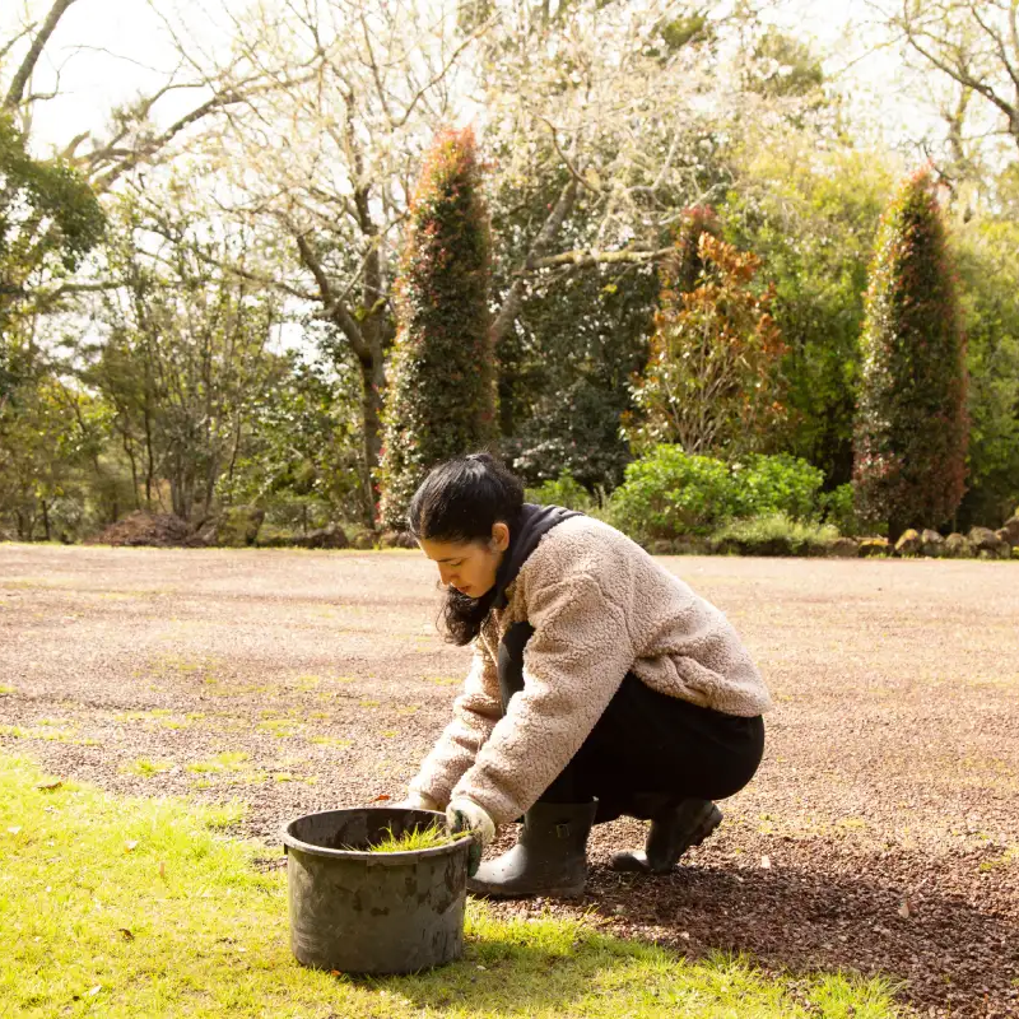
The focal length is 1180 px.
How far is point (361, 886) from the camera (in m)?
2.02
